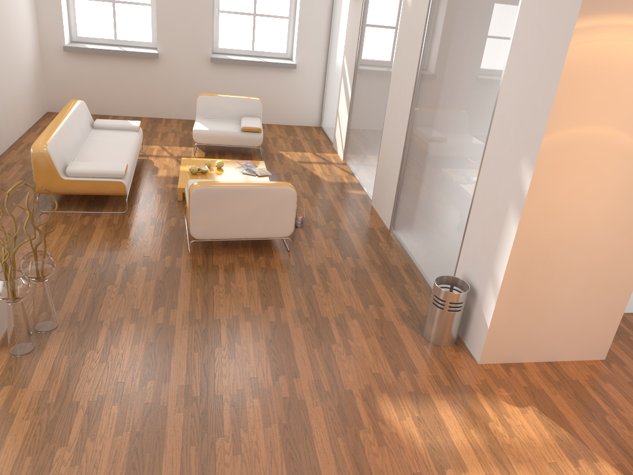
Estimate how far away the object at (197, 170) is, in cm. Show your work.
Opposite edges: (188, 170), (208, 168)
Actual size ≈ 22.8 cm
Size in the image = √((208 - 188)² + (170 - 168)²) = 20 px
Focal length ≈ 550 px
Depth = focal length · actual size / size in the image = 550 · 22.8 / 20 = 627.0 cm
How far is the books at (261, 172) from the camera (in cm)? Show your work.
Opposite edges: (251, 169), (271, 175)
Actual size ≈ 23.5 cm
Size in the image = √((271 - 251)² + (175 - 169)²) = 21 px
Depth = focal length · actual size / size in the image = 550 · 23.5 / 21 = 615.5 cm
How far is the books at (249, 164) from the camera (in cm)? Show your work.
Opposite edges: (239, 164), (257, 165)
Actual size ≈ 21.8 cm
Size in the image = √((257 - 239)² + (165 - 164)²) = 18 px
Depth = focal length · actual size / size in the image = 550 · 21.8 / 18 = 666.1 cm
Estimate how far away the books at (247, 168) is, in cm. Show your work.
Opposite edges: (236, 169), (255, 166)
Actual size ≈ 23.8 cm
Size in the image = √((255 - 236)² + (169 - 166)²) = 19 px
Depth = focal length · actual size / size in the image = 550 · 23.8 / 19 = 688.9 cm
